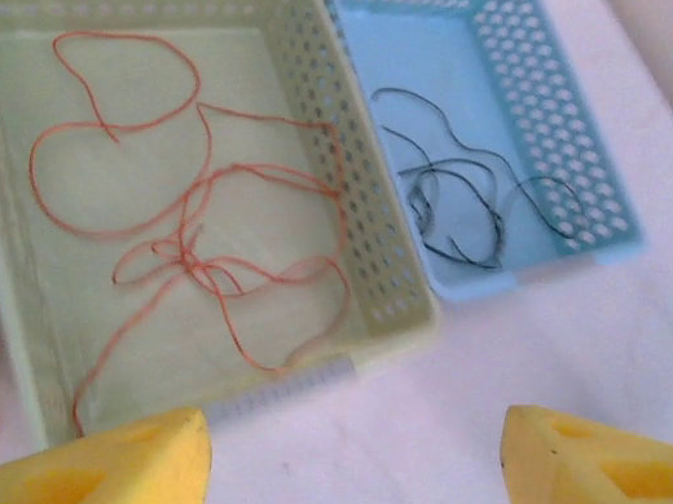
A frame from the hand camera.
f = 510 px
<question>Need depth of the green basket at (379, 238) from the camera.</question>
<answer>The green basket at (379, 238) sits about 33.0 cm away.</answer>
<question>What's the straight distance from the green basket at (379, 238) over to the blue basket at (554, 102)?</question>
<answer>About 22.9 cm apart.</answer>
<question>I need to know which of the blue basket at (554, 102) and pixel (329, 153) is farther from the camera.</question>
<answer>The blue basket at (554, 102) sits farther back.</answer>
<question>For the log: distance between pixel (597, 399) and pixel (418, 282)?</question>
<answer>Around 23.5 cm.</answer>
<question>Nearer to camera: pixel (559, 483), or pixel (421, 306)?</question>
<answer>Pixel (559, 483) is the nearer one.</answer>
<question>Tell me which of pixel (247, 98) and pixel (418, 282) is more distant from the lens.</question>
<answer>That's pixel (247, 98).</answer>
